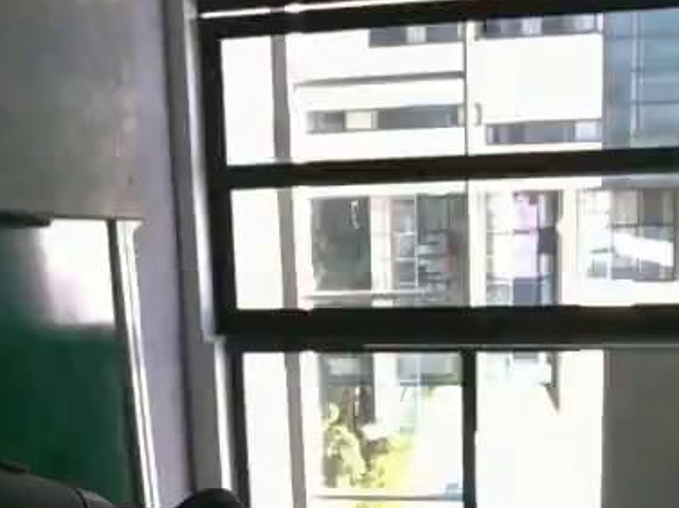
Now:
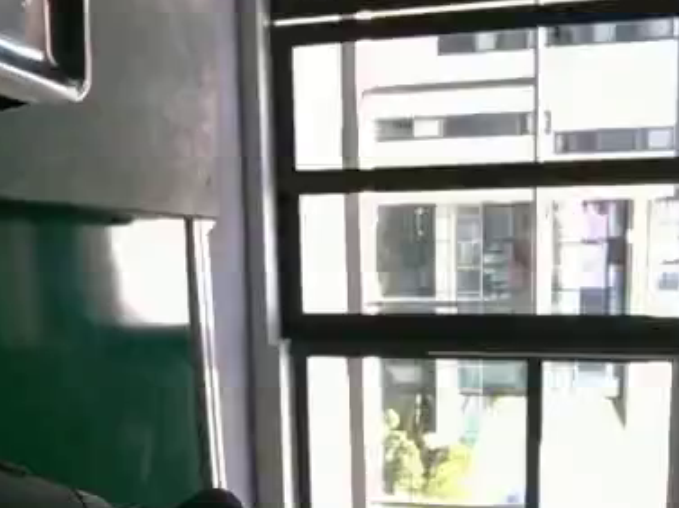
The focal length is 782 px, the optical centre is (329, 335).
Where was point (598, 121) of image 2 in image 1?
[527, 113]
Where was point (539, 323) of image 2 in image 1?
[472, 314]
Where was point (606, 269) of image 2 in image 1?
[537, 258]
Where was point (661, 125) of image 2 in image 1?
[587, 117]
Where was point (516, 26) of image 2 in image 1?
[443, 20]
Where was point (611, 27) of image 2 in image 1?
[537, 21]
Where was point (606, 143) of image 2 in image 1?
[534, 135]
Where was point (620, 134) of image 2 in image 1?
[548, 126]
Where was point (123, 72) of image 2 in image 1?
[33, 74]
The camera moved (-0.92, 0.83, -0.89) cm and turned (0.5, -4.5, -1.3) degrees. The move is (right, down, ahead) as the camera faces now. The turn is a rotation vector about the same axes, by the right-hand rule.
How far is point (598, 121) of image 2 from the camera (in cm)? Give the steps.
Same point in image 1: (527, 113)
Lens distortion: small
Corrected for the turn = (527, 113) rotated by (-0.5, 4.5, 1.3) degrees = (598, 121)
Parallax in x = 598 - 598 = 0 px, too small to triangulate
Depth ≈ 274.8 cm
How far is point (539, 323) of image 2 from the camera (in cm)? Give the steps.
Same point in image 1: (472, 314)
Lens distortion: small
Corrected for the turn = (472, 314) rotated by (-0.5, 4.5, 1.3) degrees = (537, 325)
Parallax in x = 537 - 539 = -2 px, too small to triangulate
Depth ≈ 286.7 cm
